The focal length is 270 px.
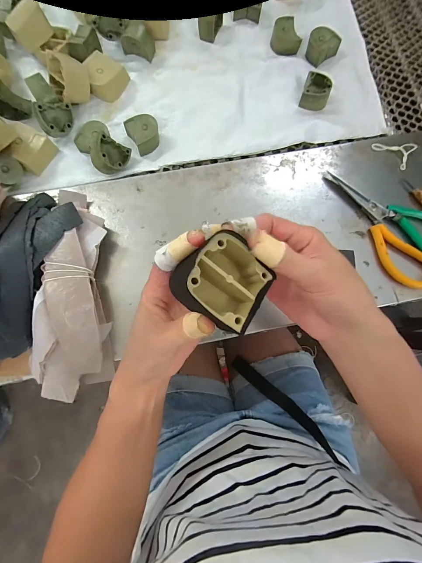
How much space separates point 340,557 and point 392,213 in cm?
35.9

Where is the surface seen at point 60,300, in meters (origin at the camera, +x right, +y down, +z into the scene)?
(-0.160, 0.020, 0.283)

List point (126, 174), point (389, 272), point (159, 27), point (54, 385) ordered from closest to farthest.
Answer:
point (54, 385) < point (389, 272) < point (126, 174) < point (159, 27)

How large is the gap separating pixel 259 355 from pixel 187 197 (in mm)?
310

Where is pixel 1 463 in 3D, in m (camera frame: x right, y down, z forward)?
(-0.720, 0.625, 0.912)

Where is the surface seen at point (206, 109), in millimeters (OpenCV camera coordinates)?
(-6, -258, 400)

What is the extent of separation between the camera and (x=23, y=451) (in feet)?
3.083

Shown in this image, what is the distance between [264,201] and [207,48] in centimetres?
28.6

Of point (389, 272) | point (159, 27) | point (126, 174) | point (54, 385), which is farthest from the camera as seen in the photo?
point (159, 27)

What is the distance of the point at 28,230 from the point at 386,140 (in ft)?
1.630

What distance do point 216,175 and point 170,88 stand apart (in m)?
0.174

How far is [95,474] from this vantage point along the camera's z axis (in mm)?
236

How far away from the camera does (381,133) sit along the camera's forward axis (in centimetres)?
40.2

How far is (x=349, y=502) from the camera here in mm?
206

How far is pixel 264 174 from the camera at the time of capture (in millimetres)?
369

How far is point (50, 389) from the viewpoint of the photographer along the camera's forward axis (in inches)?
11.09

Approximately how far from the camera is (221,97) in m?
0.405

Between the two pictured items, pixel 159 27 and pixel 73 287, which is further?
pixel 159 27

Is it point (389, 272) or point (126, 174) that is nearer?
point (389, 272)

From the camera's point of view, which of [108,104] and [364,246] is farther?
[108,104]

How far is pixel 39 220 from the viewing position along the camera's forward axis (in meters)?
0.302

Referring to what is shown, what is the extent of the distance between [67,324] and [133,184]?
199 millimetres

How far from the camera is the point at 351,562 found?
0.513ft
